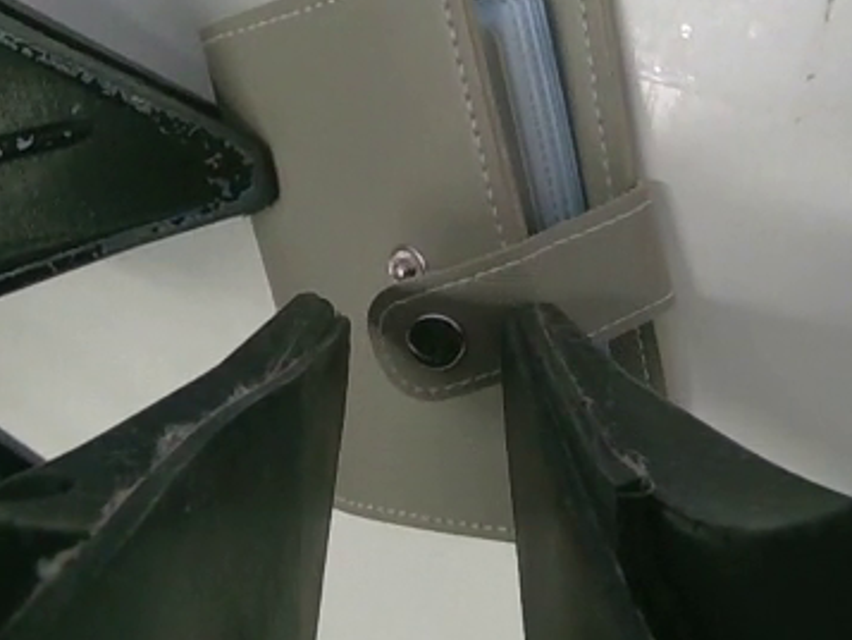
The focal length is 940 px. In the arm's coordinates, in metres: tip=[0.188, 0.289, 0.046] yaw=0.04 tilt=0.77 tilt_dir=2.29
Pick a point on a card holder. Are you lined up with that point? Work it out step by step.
Card holder: pixel (361, 75)
Where the gripper would land, going straight down: (441, 303)
Error right in the image ≈ -0.022 m
Error up in the image ≈ 0.034 m
Image right, in the arm's axes = (cos(yaw), sin(yaw)) = (cos(0.04), sin(0.04)) = (0.999, 0.040)
Image up, in the arm's axes = (-sin(yaw), cos(yaw)) = (-0.040, 0.999)
Move = error right * image right + error up * image up = -0.022 * (0.999, 0.040) + 0.034 * (-0.040, 0.999) = (-0.023, 0.033) m
Goal = tip + move = (0.188, 0.289) + (-0.023, 0.033) = (0.165, 0.322) m
Distance to move = sqrt((-0.023)^2 + 0.033^2) = 0.040 m
Lined up (within 0.02 m)? 0.040 >= 0.02, so no
